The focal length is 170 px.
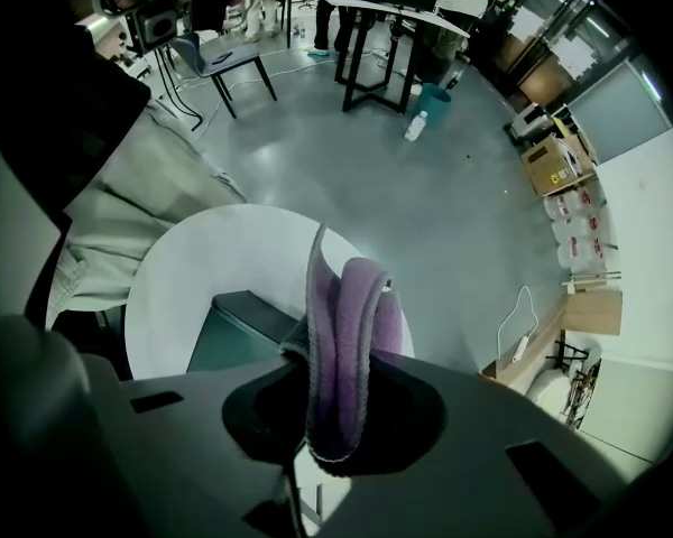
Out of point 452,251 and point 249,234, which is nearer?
point 249,234

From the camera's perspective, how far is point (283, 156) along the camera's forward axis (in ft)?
2.975

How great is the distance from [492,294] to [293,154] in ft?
5.326

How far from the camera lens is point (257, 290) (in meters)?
0.204

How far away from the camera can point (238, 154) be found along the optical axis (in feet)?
2.921

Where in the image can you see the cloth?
[340,335]

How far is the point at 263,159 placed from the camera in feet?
2.944

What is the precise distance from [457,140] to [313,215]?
4.442 ft

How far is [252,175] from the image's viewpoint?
88.7cm

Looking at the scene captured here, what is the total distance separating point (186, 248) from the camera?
198 millimetres

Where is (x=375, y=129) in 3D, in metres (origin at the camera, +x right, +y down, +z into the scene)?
(0.269, -0.970, 0.959)

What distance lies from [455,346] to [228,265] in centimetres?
122.5

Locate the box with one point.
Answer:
(239, 328)

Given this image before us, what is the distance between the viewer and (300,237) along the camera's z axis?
0.207m

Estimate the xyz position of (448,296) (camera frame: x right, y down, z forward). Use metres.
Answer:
(0.667, 0.168, 0.905)

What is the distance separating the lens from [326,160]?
3.020 ft

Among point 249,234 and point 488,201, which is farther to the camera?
point 488,201

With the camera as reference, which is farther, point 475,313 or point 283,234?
point 475,313

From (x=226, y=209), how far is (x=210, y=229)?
0.036 m
